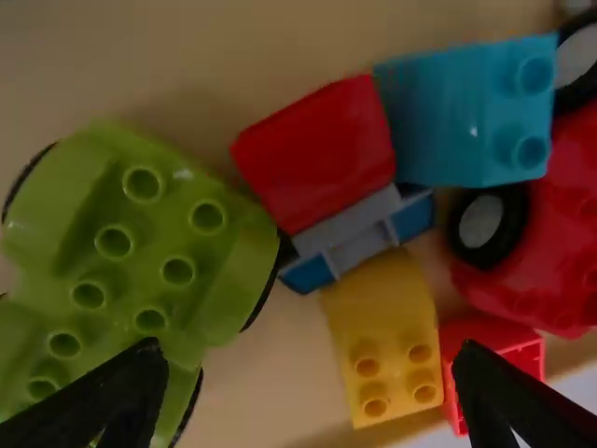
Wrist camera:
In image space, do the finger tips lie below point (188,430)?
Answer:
No.
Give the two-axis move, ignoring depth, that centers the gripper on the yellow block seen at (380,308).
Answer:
2.1 centimeters right and 0.3 centimeters up.
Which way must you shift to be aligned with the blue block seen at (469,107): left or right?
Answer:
Right.
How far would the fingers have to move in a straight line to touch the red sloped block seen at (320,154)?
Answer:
About 5.3 centimeters.
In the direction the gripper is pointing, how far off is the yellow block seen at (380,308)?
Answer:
About 1.7 centimeters.
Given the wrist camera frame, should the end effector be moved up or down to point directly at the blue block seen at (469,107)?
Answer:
Up.
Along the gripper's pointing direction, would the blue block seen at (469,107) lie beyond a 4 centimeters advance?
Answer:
No.
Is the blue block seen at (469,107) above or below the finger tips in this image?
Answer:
Above.
